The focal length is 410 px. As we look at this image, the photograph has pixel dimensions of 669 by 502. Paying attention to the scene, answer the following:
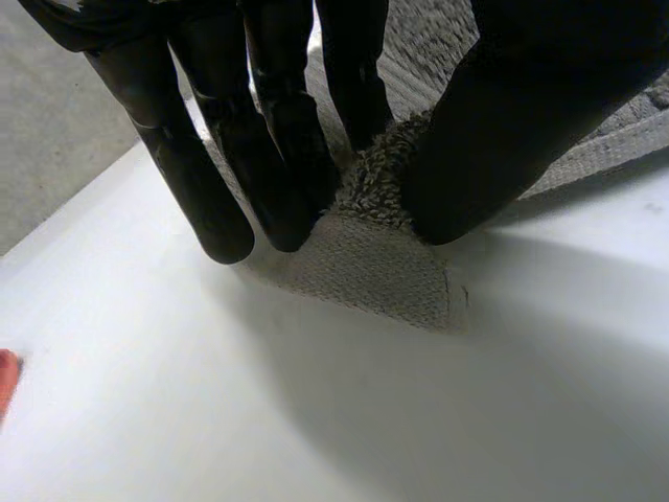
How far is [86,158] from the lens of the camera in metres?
0.54

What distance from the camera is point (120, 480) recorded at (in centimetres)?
12.9

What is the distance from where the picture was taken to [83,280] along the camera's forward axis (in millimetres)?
274

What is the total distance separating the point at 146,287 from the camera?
0.21 m

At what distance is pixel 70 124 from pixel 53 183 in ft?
0.26

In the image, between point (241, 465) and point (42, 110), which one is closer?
point (241, 465)

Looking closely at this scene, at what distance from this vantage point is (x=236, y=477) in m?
0.11

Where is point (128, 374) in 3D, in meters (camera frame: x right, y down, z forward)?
(-0.085, 0.050, 0.168)

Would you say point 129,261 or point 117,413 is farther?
point 129,261

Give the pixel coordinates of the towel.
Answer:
[376, 263]

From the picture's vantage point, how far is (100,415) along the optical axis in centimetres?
15.8

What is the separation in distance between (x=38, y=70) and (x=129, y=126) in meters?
0.11

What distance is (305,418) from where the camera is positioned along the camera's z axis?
0.11 metres

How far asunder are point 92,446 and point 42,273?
0.26m

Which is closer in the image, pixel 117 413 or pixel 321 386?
pixel 321 386

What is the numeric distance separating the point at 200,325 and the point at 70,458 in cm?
6.5

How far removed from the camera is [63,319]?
0.24 meters

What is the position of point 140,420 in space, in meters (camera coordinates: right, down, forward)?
(-0.069, 0.059, 0.144)
